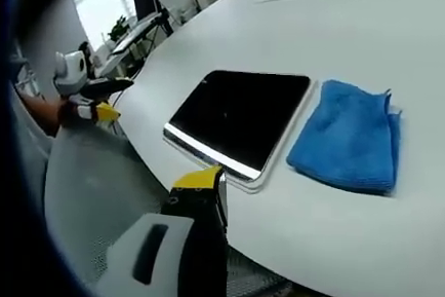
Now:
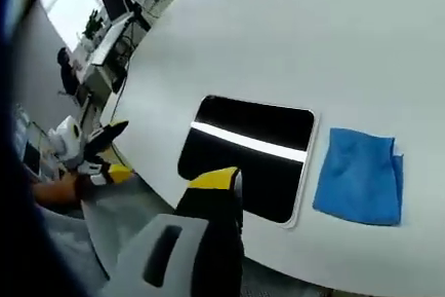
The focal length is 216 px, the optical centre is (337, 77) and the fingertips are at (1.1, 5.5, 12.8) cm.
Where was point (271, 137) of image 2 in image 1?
[263, 99]
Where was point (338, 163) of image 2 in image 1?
[326, 116]
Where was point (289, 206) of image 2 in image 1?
[261, 162]
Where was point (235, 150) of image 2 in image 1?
[224, 111]
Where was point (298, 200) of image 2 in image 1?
[273, 157]
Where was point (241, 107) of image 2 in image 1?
[242, 77]
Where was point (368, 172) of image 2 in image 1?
[359, 124]
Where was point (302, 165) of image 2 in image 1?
[287, 125]
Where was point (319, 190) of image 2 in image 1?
[298, 143]
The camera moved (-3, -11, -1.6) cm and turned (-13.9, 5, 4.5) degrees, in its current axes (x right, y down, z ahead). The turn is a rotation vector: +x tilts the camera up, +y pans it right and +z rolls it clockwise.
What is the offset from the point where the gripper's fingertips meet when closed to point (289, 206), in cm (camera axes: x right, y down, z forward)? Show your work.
Match in image 1: (261, 162)
Lens distortion: too large to triangulate
Depth by eye ~ 22.0 cm
Right of the camera ~ -5.7 cm
Down from the camera ~ 15.4 cm
From the fingertips = (right, down, depth) - fingertips = (-5.7, 15.4, 22.0) - (1.1, 5.5, 12.8) = (-6.8, 9.9, 9.2) cm
Between the fingers? no
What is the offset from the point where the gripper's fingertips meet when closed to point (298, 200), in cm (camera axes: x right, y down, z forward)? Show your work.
Match in image 1: (273, 157)
Lens distortion: too large to triangulate
Depth by eye ~ 22.3 cm
Right of the camera ~ -4.6 cm
Down from the camera ~ 14.7 cm
From the fingertips = (right, down, depth) - fingertips = (-4.6, 14.7, 22.3) - (1.1, 5.5, 12.8) = (-5.7, 9.2, 9.5) cm
Between the fingers? no
